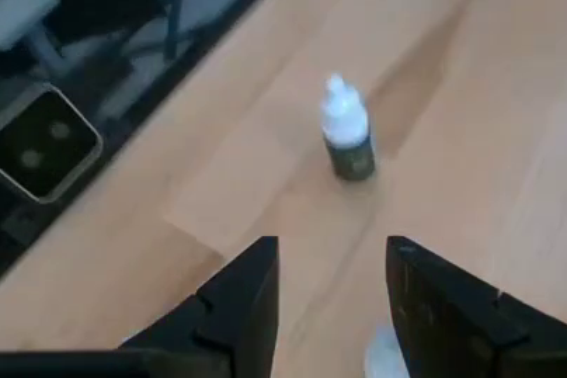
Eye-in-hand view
Along the gripper's forward direction, how far do the fingertips have left to the small bottle located at (347, 124)? -> 69 mm from the fingertips.
How far do I need to slide sideways to line up with the small bottle located at (347, 124)? -> I'd say 9 mm to the right.
How far is the small bottle located at (347, 124) from the tool's pointing line, up or down, in the wrist camera image? -> Roughly 14 mm up.
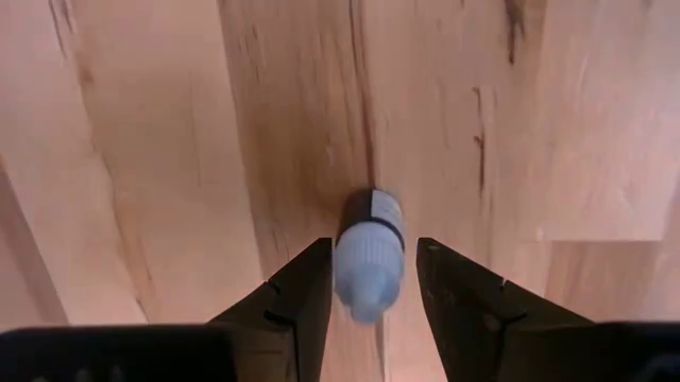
How far do I need to slide sideways to line up with the small bottle located at (369, 247)? -> I'd say 4 mm to the left.
How far is the small bottle located at (369, 247) from the tool's pointing line, up or down, in the wrist camera image? -> Roughly 10 mm up.
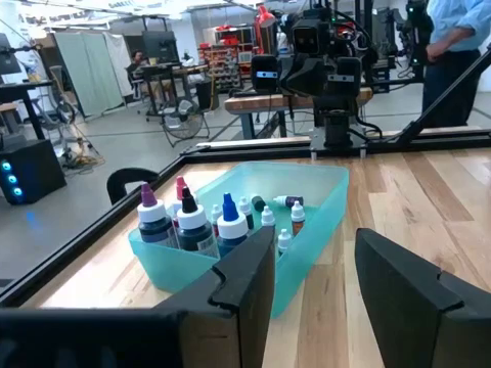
How far do I need to slide sideways to line up with the bottle located at (155, 228)? -> I'd say 154 mm to the left.
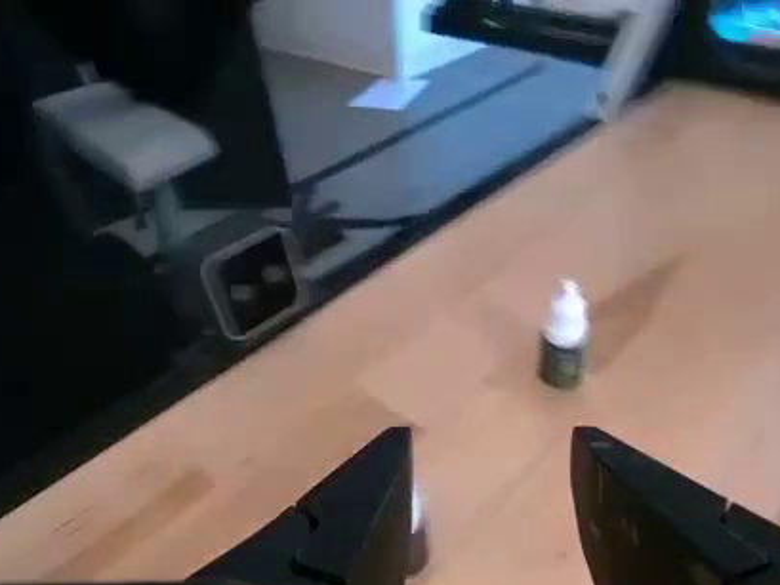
How far do I need to slide sideways to line up with the small bottle located at (567, 330)? -> I'd say 41 mm to the right.
